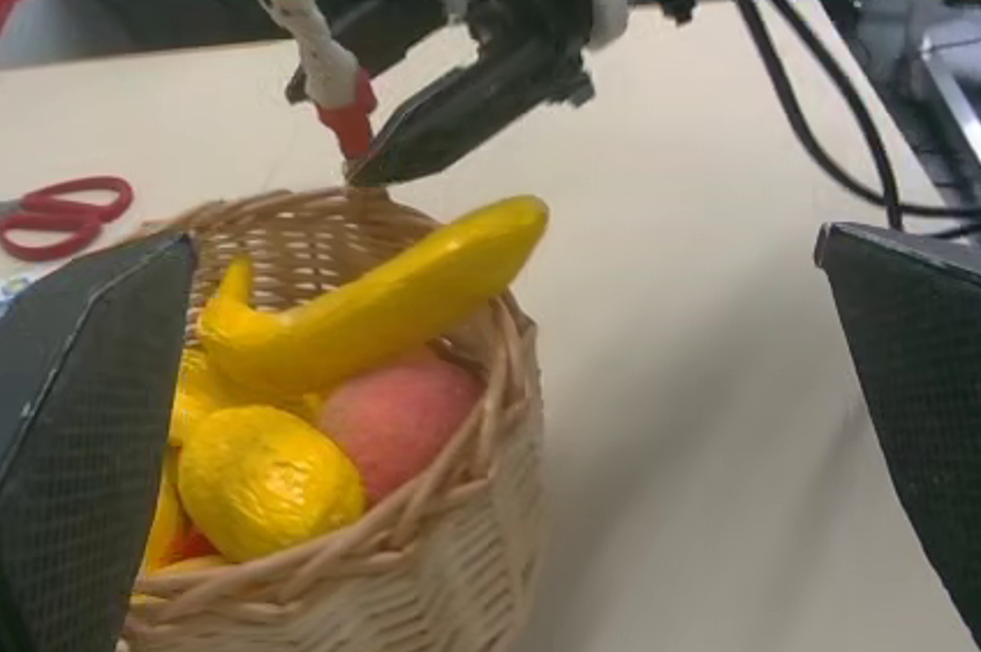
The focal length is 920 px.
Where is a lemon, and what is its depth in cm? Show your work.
Pixel: (269, 486)
Edge pixels: (183, 504), (338, 449)
Apparent span = √((338 - 183)² + (504 - 449)²) = 164 px
Physical span ≈ 5.0 cm
Distance from the camera = focal length × physical span / apparent span = 920 × 5.0 / 164 = 28.0 cm
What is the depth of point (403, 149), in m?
0.33
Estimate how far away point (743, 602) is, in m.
0.31
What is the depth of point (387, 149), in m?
0.33
